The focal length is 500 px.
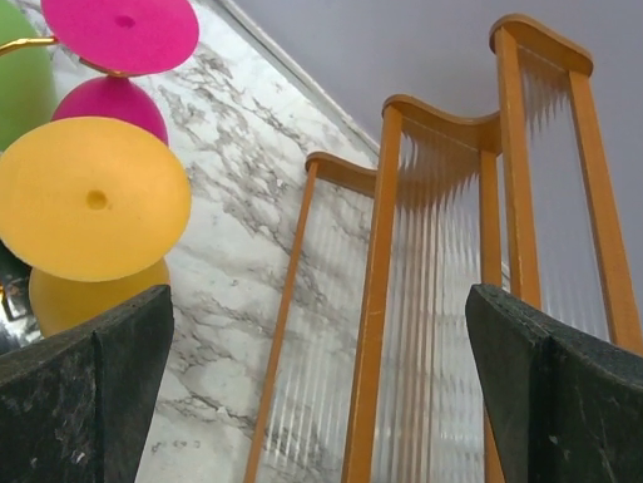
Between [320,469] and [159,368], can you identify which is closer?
[159,368]

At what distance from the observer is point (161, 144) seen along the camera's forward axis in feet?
0.734

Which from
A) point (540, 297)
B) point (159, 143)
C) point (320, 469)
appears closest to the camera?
point (159, 143)

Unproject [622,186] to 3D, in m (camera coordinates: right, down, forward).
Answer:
(0.356, -0.065, 0.562)

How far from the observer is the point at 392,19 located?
0.611 m

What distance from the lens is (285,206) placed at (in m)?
0.618

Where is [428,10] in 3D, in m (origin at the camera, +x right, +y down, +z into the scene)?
(0.128, -0.276, 0.578)

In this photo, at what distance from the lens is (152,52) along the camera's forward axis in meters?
0.255

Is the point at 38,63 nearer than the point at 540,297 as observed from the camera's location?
No

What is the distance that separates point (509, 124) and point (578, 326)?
0.158m

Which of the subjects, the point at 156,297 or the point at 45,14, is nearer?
the point at 156,297

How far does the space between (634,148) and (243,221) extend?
0.452 metres

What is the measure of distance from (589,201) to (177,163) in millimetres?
317

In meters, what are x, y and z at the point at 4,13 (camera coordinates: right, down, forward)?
(-0.197, -0.142, 0.309)

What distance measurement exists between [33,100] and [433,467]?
1.658 feet

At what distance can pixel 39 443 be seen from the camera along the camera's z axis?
0.084m

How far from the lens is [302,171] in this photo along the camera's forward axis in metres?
0.653

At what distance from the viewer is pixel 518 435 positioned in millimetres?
109

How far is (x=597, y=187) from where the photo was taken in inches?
15.10

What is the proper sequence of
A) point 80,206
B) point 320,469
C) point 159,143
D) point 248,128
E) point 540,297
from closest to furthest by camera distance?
point 80,206 < point 159,143 < point 540,297 < point 320,469 < point 248,128

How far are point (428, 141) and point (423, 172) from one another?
4.5 cm

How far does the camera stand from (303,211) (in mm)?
598

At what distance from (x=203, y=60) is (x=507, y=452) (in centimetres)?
66.0
